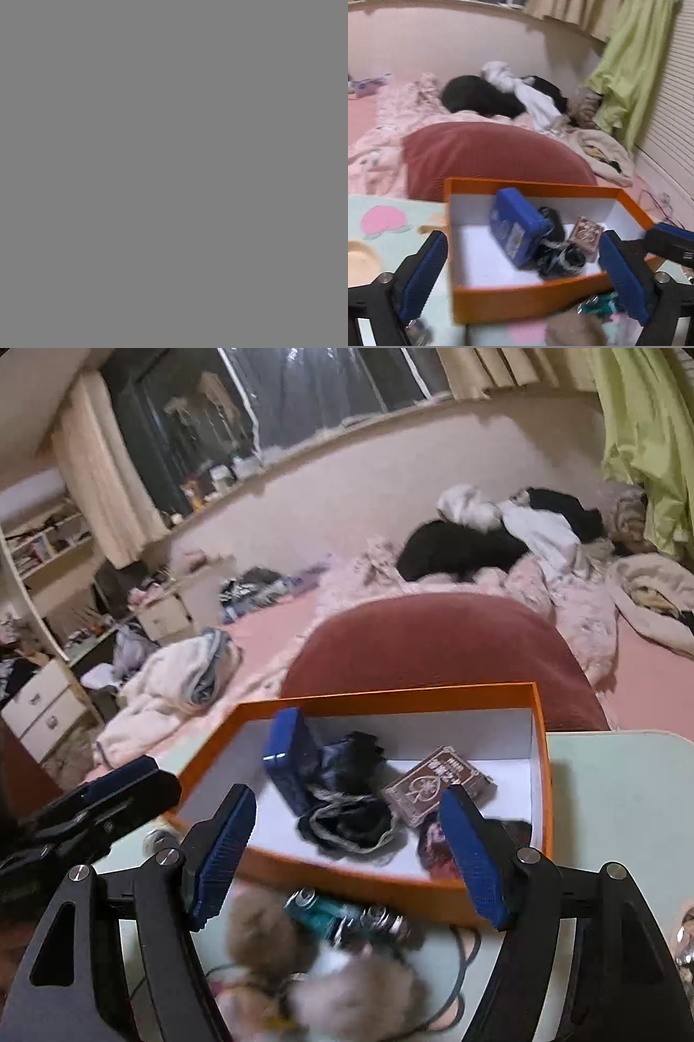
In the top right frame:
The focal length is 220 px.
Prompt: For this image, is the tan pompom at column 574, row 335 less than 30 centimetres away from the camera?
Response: Yes.

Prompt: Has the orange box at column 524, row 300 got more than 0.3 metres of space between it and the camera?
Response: No.

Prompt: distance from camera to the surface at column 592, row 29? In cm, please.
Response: Around 106.2 centimetres.

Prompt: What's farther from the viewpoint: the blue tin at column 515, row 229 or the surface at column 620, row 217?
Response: The more distant is the surface at column 620, row 217.

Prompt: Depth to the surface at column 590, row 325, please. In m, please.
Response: The surface at column 590, row 325 sits about 0.137 metres away.

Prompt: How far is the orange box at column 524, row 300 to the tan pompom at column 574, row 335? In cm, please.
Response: About 5.2 centimetres.

